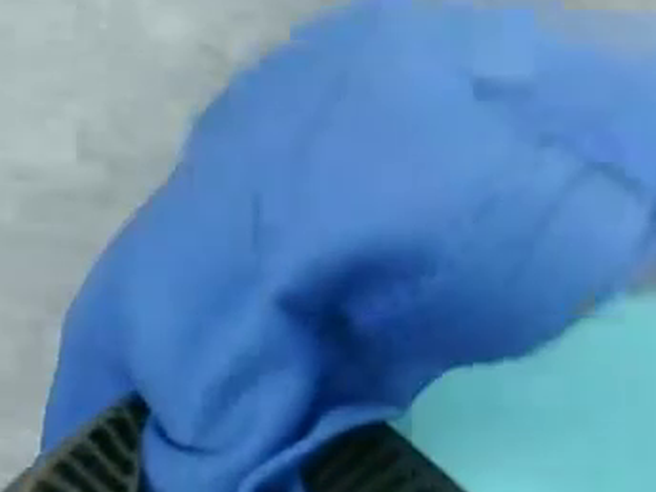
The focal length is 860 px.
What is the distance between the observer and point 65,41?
0.31 m

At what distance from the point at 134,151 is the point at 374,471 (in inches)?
8.64

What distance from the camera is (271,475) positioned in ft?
0.34

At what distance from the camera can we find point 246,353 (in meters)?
0.11

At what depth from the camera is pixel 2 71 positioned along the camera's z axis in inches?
12.14

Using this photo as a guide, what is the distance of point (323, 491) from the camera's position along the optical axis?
0.10m

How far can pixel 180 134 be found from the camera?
30.3 centimetres

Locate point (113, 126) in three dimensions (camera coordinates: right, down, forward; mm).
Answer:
(-76, -42, 303)

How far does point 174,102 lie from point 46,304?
8.4 cm

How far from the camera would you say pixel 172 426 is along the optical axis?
106 millimetres

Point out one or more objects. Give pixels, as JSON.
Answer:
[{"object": "blue shirt", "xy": [443, 197]}]

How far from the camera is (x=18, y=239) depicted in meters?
0.29

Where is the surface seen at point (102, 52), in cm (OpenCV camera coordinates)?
(-8.2, -7.1, 31.2)
